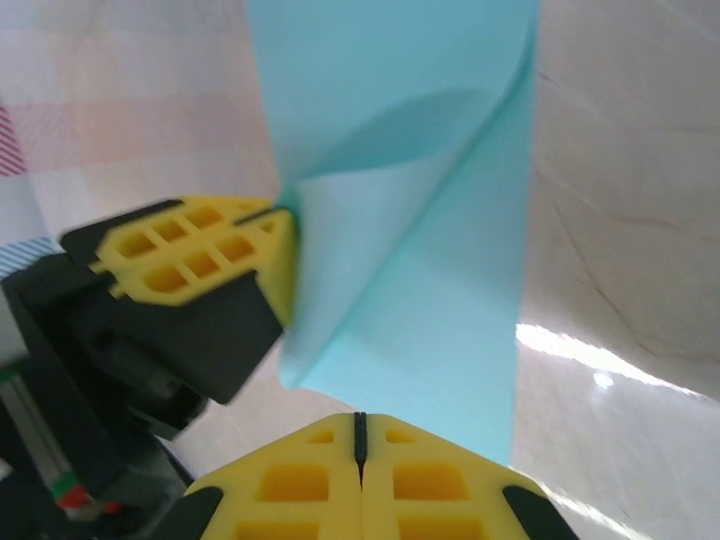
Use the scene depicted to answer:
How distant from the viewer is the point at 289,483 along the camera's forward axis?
71 millimetres

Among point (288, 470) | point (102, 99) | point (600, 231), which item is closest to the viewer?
point (288, 470)

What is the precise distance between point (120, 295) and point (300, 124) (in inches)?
3.03

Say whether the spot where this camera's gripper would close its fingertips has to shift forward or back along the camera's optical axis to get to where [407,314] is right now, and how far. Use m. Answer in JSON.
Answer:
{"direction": "forward", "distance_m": 0.046}

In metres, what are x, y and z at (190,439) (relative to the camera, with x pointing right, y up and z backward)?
(-0.140, -0.143, -0.375)

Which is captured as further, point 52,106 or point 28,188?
point 28,188

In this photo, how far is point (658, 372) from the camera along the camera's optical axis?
0.296 ft

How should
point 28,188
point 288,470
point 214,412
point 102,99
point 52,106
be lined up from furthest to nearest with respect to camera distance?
1. point 28,188
2. point 52,106
3. point 214,412
4. point 102,99
5. point 288,470

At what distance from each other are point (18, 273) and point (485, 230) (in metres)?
0.127

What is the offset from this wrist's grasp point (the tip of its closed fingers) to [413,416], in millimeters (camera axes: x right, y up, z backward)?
(19, -15, -59)

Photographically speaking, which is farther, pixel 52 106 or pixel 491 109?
pixel 52 106

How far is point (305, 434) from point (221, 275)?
6.5 cm

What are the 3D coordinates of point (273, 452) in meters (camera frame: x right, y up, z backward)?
(-0.013, -0.030, -0.073)

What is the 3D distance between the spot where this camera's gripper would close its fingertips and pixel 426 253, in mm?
55

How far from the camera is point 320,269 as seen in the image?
15.3 cm

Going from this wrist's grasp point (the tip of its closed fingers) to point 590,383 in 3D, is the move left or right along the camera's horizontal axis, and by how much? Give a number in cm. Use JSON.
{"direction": "right", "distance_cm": 5.3}

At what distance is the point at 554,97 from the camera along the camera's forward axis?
8.9 centimetres

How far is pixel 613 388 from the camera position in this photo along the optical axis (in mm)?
98

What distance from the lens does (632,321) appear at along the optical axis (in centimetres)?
9.1

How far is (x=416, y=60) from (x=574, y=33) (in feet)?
0.123

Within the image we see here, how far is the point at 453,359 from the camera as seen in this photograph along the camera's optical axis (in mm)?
130

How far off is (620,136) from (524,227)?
27mm

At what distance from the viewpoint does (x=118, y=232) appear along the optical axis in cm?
13.6

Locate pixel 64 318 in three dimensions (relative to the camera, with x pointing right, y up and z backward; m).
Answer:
(-0.078, -0.013, -0.118)

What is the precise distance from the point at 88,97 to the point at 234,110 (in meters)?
0.188

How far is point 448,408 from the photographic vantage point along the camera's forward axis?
13.8cm

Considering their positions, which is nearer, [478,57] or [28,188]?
[478,57]
